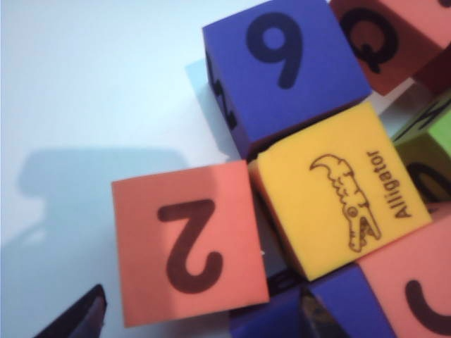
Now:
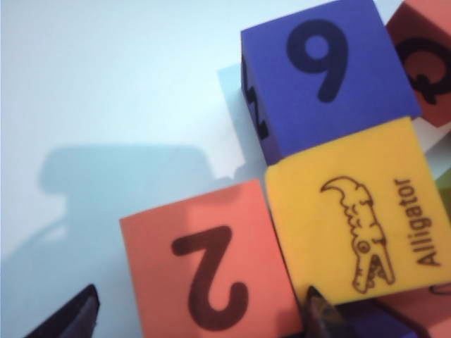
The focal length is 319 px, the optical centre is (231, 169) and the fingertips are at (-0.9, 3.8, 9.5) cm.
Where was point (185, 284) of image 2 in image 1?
[166, 249]
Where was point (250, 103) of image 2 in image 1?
[218, 96]
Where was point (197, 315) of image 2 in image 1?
[174, 279]
